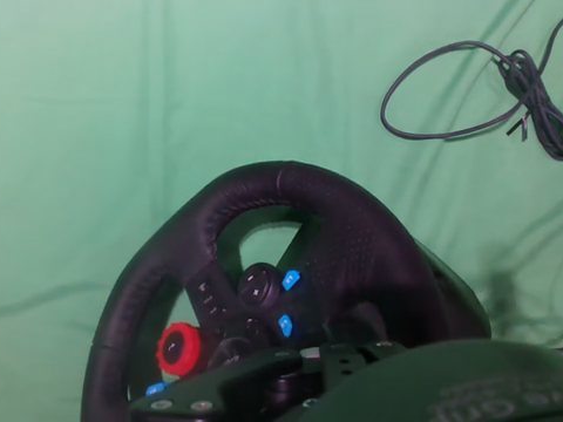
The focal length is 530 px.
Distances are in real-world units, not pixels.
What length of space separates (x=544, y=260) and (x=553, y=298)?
3.6cm

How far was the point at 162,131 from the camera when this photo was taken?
47.4 centimetres

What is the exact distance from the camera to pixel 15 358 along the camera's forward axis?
48.0 centimetres

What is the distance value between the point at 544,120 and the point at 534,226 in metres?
0.095

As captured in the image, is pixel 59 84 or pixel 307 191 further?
pixel 59 84

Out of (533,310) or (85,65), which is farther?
(533,310)

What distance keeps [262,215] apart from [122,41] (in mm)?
198

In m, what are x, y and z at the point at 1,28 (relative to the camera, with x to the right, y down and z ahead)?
(-0.247, -0.161, 0.458)

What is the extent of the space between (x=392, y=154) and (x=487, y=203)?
0.318ft

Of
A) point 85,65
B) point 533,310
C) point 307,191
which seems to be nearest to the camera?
point 307,191

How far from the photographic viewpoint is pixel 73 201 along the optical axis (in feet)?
1.554

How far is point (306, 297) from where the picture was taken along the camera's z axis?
32.5 cm

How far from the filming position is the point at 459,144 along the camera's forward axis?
488mm

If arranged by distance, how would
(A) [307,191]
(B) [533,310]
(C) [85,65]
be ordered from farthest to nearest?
(B) [533,310]
(C) [85,65]
(A) [307,191]

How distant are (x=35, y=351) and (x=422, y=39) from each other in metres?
0.451

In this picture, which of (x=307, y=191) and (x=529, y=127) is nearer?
(x=307, y=191)

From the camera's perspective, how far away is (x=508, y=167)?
0.491 m

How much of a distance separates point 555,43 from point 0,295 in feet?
1.798

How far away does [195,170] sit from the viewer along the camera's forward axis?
0.478 meters

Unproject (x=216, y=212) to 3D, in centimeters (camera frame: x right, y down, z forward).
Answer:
(-4.6, 0.1, 37.4)

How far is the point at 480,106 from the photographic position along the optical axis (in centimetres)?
48.6

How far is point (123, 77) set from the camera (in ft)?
1.535

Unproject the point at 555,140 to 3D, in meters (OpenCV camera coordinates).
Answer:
(0.239, -0.062, 0.481)
